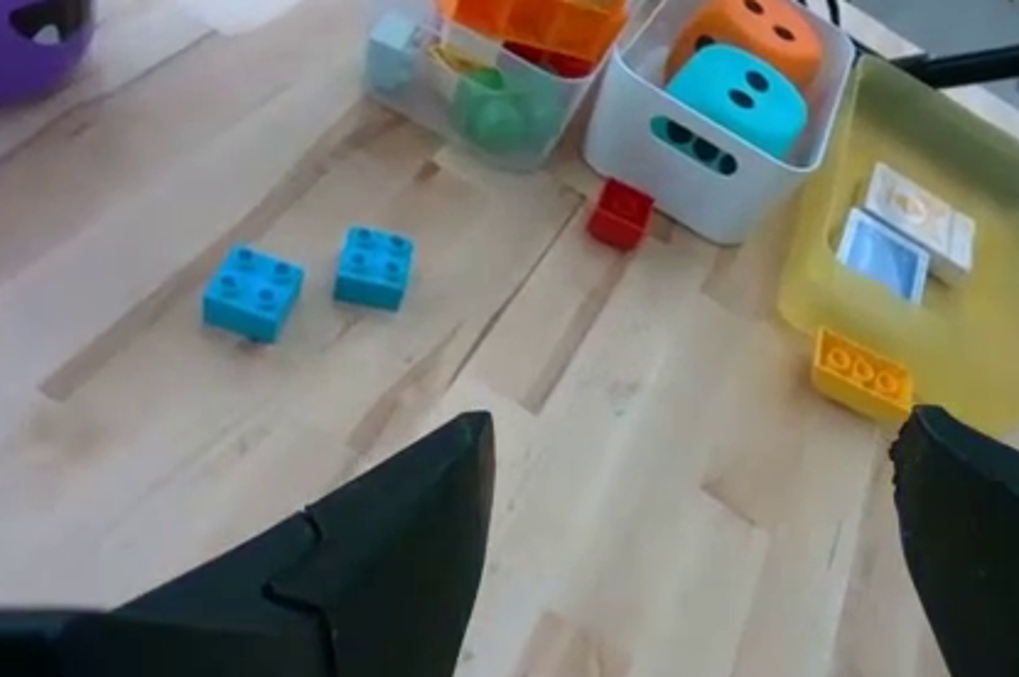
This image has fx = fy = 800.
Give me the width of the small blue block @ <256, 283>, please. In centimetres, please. Approximately 3.5 cm
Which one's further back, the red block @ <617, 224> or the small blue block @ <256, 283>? The red block
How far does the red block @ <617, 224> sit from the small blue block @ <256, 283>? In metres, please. Approximately 0.198 m
